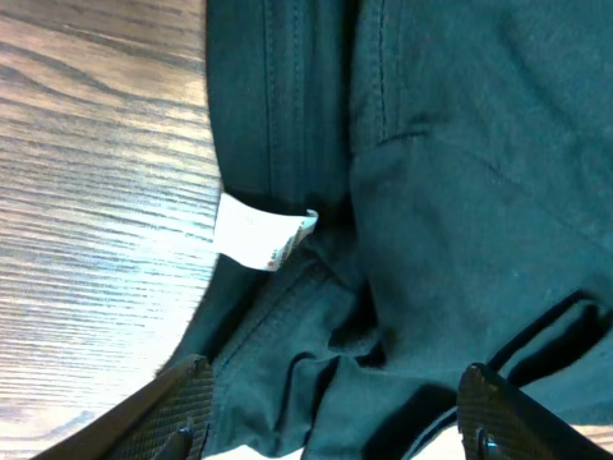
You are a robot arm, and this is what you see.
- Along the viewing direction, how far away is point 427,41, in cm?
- ~12.3 centimeters
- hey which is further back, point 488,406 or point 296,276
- Point 296,276
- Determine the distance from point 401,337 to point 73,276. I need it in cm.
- ~12.4 centimeters
